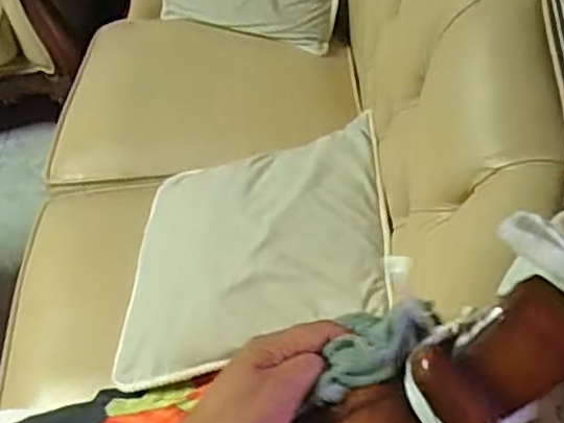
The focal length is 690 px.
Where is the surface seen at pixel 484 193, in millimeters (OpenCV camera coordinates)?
(211, -19, 708)

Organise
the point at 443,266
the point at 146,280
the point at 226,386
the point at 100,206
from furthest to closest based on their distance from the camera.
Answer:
the point at 100,206 > the point at 146,280 > the point at 443,266 > the point at 226,386

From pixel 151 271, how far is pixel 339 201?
0.332 metres

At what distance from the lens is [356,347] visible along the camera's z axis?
0.408m

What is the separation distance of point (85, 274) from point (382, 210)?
53.9 cm

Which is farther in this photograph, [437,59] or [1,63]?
[1,63]

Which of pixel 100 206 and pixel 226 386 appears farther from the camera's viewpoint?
pixel 100 206

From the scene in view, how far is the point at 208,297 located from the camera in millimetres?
1037

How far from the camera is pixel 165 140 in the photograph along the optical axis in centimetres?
149.6

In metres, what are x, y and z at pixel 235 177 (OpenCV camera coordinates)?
(-0.078, -0.058, 1.184)

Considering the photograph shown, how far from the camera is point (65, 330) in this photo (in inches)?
46.16

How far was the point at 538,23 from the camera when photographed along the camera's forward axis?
729 millimetres

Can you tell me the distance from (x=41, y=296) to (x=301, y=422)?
0.935 metres

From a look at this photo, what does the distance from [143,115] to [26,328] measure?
522 mm

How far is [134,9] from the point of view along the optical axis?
1.801 m

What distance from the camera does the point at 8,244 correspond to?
192.5 centimetres

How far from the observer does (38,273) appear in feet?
4.203

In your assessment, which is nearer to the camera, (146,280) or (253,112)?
(146,280)

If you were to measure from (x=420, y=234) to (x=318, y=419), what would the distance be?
0.416m

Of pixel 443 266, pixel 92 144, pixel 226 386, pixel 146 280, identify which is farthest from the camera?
pixel 92 144

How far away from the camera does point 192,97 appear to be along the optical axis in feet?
5.003

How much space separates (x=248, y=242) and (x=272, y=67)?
0.625 meters

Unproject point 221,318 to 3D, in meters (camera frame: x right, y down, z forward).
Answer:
(-0.086, 0.155, 1.019)
